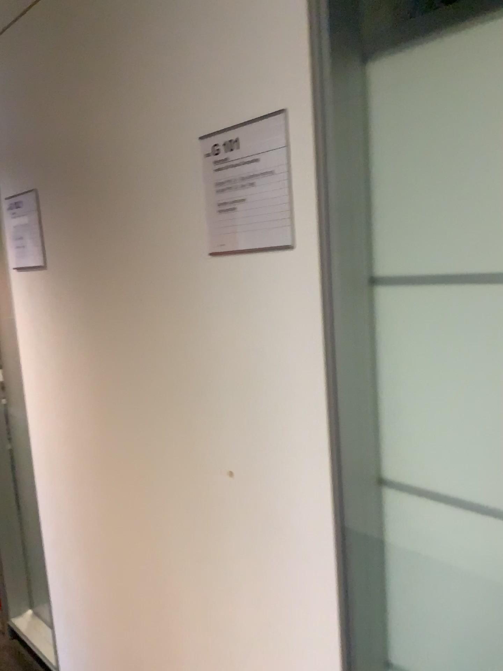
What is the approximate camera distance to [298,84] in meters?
0.86

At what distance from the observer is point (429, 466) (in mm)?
910

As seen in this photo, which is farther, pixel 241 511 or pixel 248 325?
pixel 241 511

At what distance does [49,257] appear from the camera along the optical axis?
1560 mm

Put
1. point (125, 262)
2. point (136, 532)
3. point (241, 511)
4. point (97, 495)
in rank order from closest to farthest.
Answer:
point (241, 511)
point (125, 262)
point (136, 532)
point (97, 495)

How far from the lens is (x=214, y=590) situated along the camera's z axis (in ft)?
3.96

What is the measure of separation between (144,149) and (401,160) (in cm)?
56

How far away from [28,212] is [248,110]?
36.8 inches

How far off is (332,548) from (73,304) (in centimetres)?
93

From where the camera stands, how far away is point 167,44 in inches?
42.1

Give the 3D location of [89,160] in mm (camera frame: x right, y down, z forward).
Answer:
(-385, -401, 1339)

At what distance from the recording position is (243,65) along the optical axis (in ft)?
3.07

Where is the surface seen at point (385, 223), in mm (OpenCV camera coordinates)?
(218, -171, 909)

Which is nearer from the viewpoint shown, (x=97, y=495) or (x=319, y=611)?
(x=319, y=611)

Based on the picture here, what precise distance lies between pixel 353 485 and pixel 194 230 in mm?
555

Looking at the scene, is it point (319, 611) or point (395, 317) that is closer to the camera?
point (395, 317)

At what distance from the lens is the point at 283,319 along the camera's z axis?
0.95 m

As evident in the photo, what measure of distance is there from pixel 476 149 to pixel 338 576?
71 centimetres

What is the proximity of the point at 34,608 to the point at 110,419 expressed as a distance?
135 centimetres

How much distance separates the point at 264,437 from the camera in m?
1.02

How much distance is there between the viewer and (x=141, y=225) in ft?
4.00

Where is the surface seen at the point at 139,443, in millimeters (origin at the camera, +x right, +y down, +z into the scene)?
(-268, 276, 1348)

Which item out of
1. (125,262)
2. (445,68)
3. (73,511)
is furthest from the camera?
(73,511)
